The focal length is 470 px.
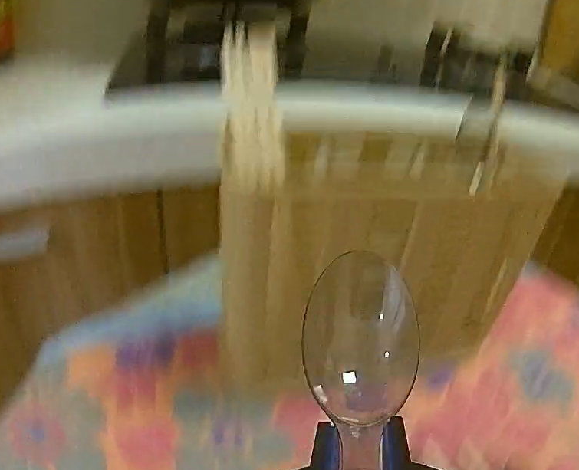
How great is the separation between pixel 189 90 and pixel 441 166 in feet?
0.872

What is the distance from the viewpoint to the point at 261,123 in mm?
238

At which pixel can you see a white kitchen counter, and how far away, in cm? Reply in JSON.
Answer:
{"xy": [57, 135], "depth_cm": 33.5}

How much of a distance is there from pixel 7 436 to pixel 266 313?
0.175m

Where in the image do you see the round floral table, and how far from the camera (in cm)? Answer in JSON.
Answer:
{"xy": [118, 465], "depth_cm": 22.2}

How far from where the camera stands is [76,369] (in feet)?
0.899

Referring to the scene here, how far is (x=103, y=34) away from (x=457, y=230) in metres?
0.836

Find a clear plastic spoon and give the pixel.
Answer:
(361, 334)

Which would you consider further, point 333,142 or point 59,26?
point 59,26

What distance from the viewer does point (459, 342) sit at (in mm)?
298

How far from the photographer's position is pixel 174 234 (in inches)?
16.83

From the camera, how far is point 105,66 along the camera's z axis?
1.858 feet

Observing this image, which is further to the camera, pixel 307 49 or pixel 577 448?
pixel 307 49

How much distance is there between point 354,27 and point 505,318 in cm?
77.6

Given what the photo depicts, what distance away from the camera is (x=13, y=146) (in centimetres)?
32.6

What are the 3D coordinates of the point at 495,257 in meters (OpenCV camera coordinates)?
(0.119, 0.010, 0.256)

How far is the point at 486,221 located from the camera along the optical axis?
0.770 feet

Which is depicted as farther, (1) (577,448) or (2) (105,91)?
(2) (105,91)

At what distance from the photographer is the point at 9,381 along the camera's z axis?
1.487ft

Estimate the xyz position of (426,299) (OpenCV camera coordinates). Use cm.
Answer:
(7.8, 3.6, 25.8)
